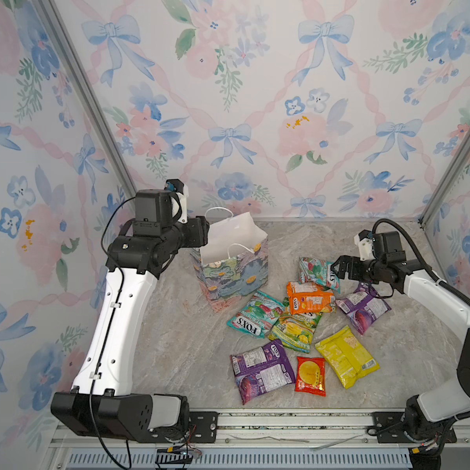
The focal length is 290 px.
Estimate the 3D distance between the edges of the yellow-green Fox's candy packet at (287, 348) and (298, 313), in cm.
11.1
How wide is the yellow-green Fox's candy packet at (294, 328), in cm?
12.5
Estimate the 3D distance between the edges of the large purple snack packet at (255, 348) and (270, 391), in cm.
12.2
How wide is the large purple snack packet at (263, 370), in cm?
16.4
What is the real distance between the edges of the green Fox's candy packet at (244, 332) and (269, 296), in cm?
14.1
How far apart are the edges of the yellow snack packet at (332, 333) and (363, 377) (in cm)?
14.2
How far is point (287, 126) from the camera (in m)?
0.964
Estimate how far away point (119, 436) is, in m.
0.422
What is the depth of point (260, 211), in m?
1.238
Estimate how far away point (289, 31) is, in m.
0.774
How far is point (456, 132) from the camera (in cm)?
97.6
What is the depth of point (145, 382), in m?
0.827
